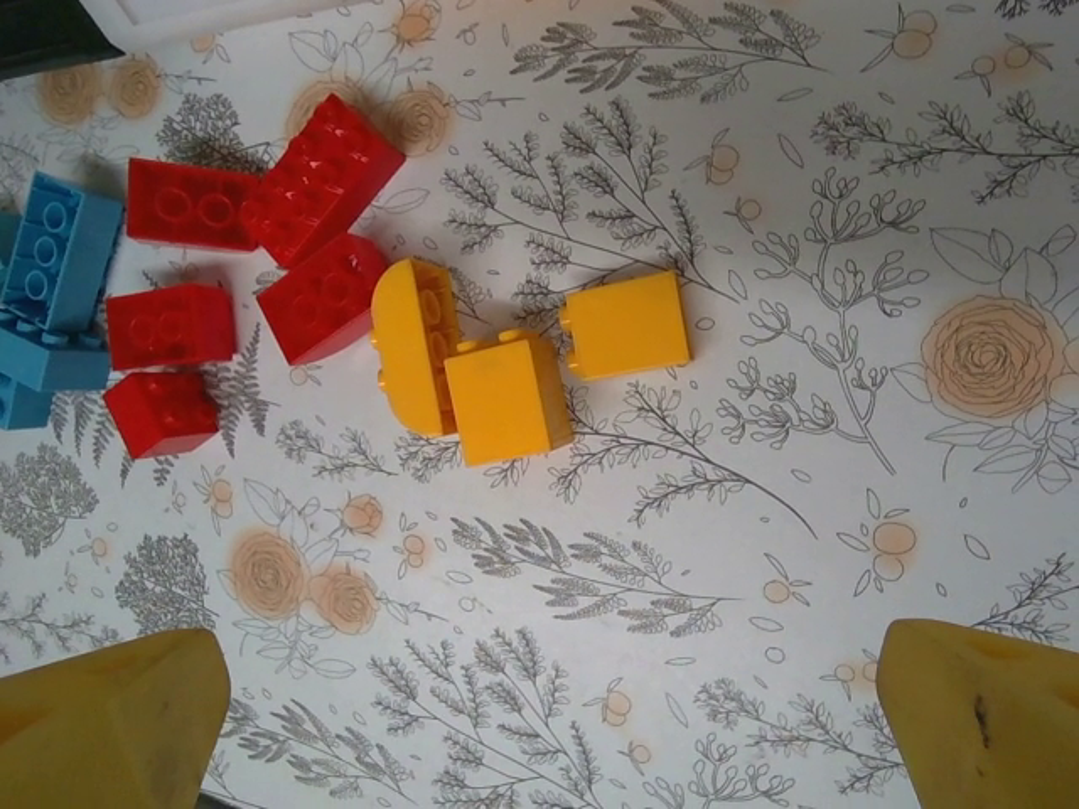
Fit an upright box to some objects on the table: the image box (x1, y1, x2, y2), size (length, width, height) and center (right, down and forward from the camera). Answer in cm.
yellow toy block: [445, 330, 573, 465]; [4.2, 3.4, 3.2]; [-0.8, -0.3, 23.7] cm
yellow toy block: [371, 258, 460, 437]; [6.2, 2.3, 3.2]; [-4.2, -1.9, 24.7] cm

